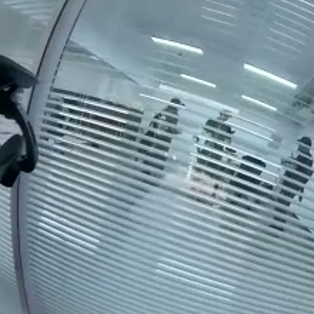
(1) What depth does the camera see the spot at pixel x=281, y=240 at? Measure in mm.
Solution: 411 mm
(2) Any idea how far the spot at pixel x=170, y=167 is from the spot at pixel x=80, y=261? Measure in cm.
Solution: 38.3 cm
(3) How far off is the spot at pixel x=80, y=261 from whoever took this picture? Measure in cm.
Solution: 60.4 cm
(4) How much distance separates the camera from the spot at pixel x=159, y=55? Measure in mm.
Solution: 507 mm
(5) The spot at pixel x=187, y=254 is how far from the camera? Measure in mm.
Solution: 492 mm
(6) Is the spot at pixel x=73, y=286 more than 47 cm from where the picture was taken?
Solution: yes
